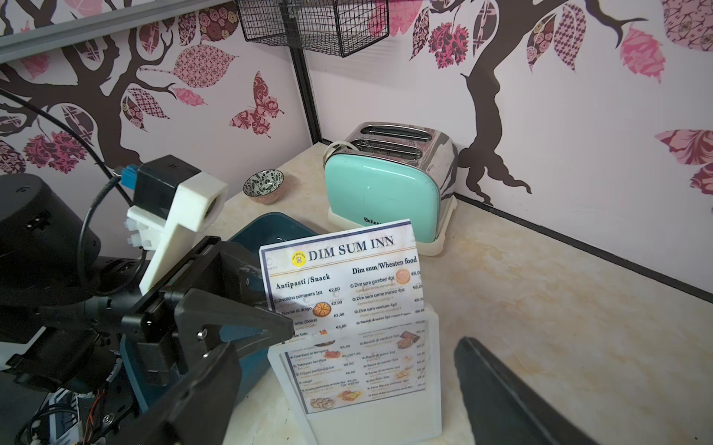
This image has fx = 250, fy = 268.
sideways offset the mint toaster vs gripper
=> 7.2 cm to the right, roughly.
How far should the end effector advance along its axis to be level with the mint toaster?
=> Roughly 37.0 cm ahead of the tips.
